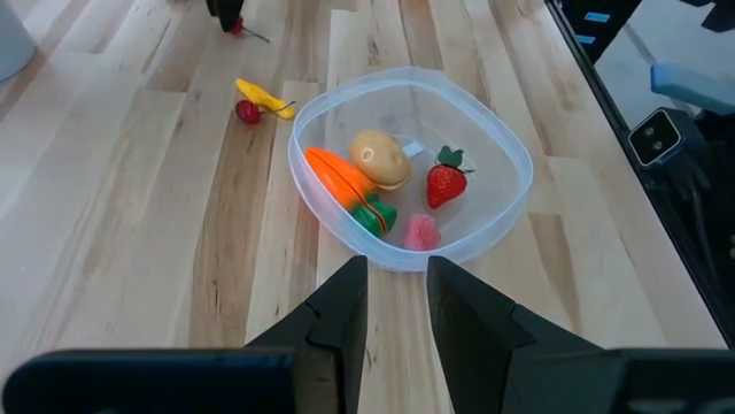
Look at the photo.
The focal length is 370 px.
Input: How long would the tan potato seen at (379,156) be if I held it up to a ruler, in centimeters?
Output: 5.4
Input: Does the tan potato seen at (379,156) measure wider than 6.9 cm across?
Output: nope
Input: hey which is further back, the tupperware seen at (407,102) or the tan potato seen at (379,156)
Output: tupperware
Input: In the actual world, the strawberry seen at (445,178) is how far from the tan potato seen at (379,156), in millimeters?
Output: 54
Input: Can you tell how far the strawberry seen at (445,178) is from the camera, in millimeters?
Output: 290
